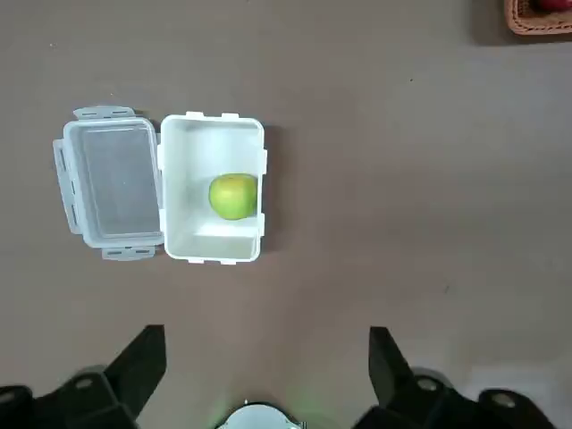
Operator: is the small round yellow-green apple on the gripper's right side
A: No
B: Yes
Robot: A
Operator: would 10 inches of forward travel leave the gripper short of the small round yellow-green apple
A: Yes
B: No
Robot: A
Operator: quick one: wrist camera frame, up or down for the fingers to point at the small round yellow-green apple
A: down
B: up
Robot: B
